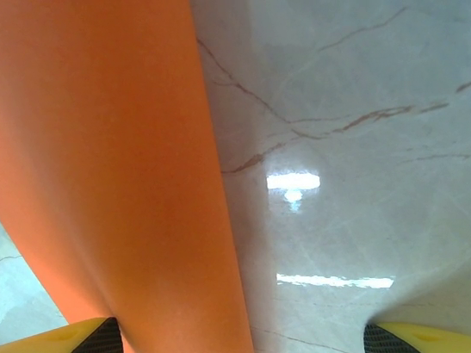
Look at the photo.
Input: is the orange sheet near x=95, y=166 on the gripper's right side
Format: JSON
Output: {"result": false}
